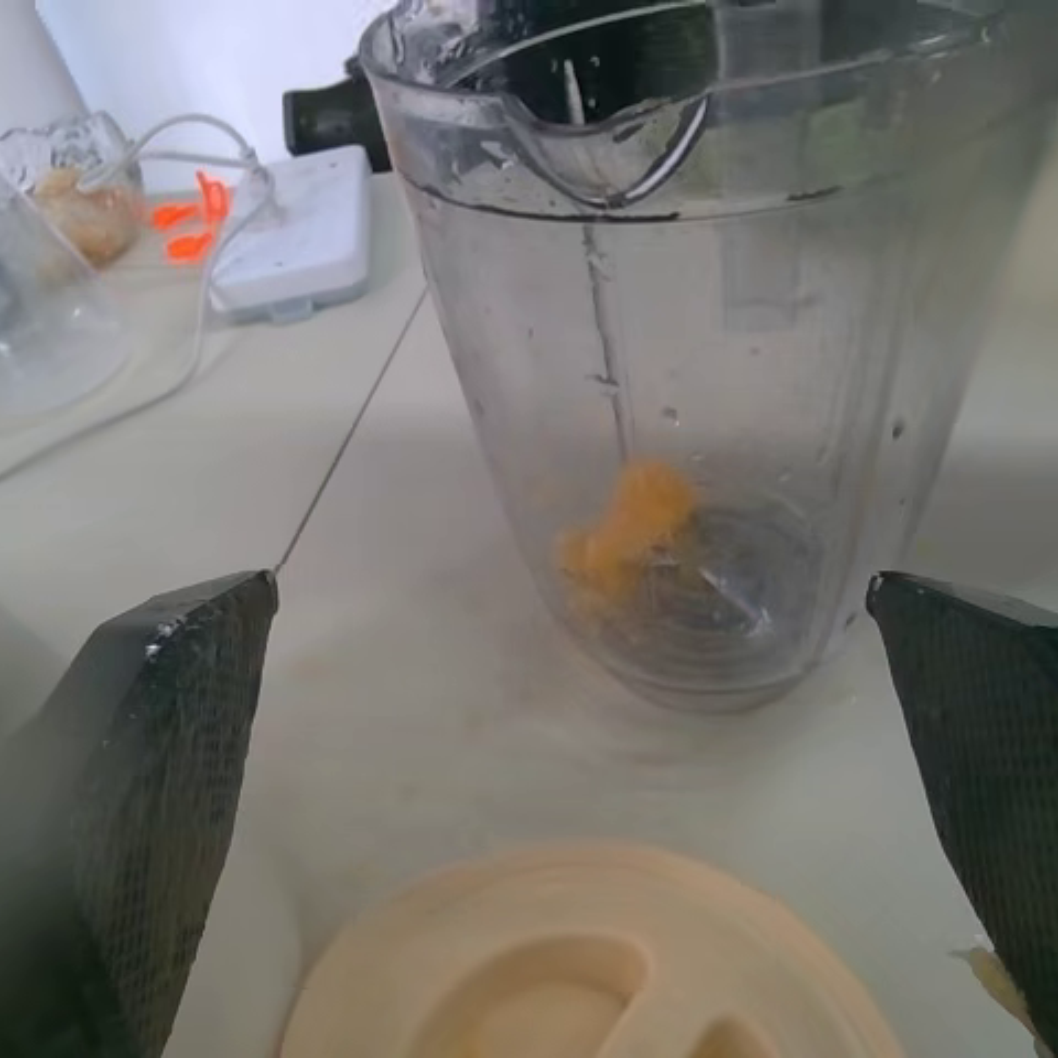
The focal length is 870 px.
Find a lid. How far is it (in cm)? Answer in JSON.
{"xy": [549, 953], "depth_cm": 18.6}
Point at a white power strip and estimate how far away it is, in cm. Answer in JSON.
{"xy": [300, 258], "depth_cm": 46.4}
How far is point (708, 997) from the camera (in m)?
0.17
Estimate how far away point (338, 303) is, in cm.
47.1
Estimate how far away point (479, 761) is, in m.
0.25
